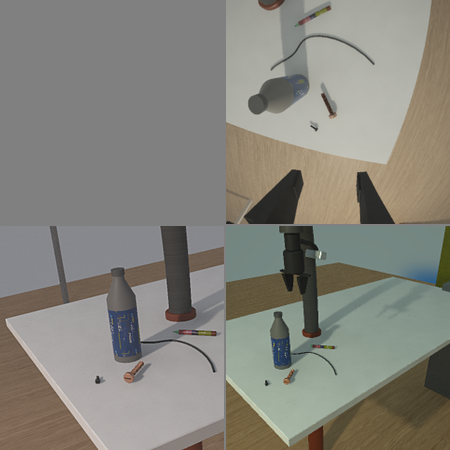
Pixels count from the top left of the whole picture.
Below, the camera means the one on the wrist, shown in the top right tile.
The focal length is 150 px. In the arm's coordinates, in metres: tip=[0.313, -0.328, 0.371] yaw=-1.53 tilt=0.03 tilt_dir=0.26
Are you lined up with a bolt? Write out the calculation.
Bolt: at (328, 106)
Spot straight below the gripper: (341, 96)
Error right in the image ≈ -0.035 m
Error up in the image ≈ -0.024 m
Image right, in the arm's axes = (cos(yaw), sin(yaw)) = (cos(-1.53), sin(-1.53)) = (0.041, -0.999)
Image up, in the arm's axes = (-sin(yaw), cos(yaw)) = (0.999, 0.041)
Move = error right × image right + error up × image up = -0.035 × (0.041, -0.999) + (-0.024) × (0.999, 0.041) = (-0.025, 0.034) m
Target = tip + move = (0.313, -0.328) + (-0.025, 0.034) = (0.288, -0.294) m
Length of the move = √((-0.025)² + 0.034²) = 0.042 m
Lined up (within 0.02 m)? 0.042 ≥ 0.02, so no
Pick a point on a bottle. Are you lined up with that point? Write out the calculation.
Bottle: at (278, 94)
Spot straight below the gripper: (341, 96)
Error right in the image ≈ -0.100 m
Error up in the image ≈ 0.040 m
Image right, in the arm's axes = (cos(yaw), sin(yaw)) = (cos(-1.53), sin(-1.53)) = (0.041, -0.999)
Image up, in the arm's axes = (-sin(yaw), cos(yaw)) = (0.999, 0.041)
Move = error right × image right + error up × image up = -0.100 × (0.041, -0.999) + 0.040 × (0.999, 0.041) = (0.036, 0.102) m
Target = tip + move = (0.313, -0.328) + (0.036, 0.102) = (0.349, -0.226) m
Length of the move = √(0.036² + 0.102²) = 0.108 m
Lined up (within 0.02 m)? 0.108 ≥ 0.02, so no
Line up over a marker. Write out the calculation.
Marker: at (313, 16)
Spot straight below the gripper: (341, 96)
Error right in the image ≈ -0.073 m
Error up in the image ≈ 0.223 m
Image right, in the arm's axes = (cos(yaw), sin(yaw)) = (cos(-1.53), sin(-1.53)) = (0.041, -0.999)
Image up, in the arm's axes = (-sin(yaw), cos(yaw)) = (0.999, 0.041)
Move = error right × image right + error up × image up = -0.073 × (0.041, -0.999) + 0.223 × (0.999, 0.041) = (0.220, 0.082) m
Target = tip + move = (0.313, -0.328) + (0.220, 0.082) = (0.533, -0.246) m
Length of the move = √(0.220² + 0.082²) = 0.235 m
Lined up already (within 0.02 m)? 0.235 ≥ 0.02, so no
